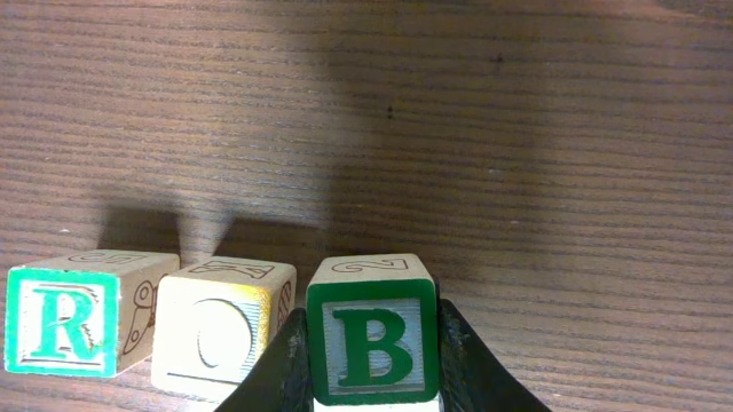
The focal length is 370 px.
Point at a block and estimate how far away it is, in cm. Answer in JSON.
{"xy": [370, 299], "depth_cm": 8.4}
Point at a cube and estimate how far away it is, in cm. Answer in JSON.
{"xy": [227, 298], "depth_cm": 9.3}
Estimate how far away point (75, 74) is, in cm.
12.4
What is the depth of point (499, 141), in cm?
11.9
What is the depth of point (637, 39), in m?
0.116
